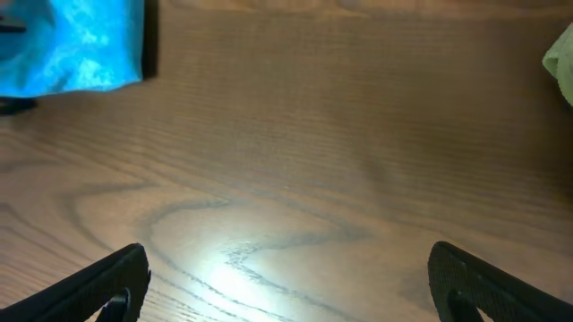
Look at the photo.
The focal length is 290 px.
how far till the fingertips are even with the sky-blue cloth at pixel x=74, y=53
Estimated 21.6 centimetres.
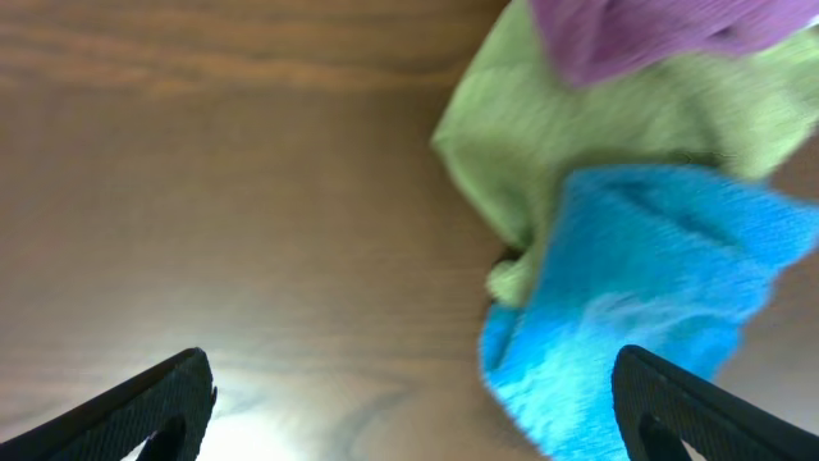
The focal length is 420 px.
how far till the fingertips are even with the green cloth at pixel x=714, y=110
Estimated 13.8 centimetres.
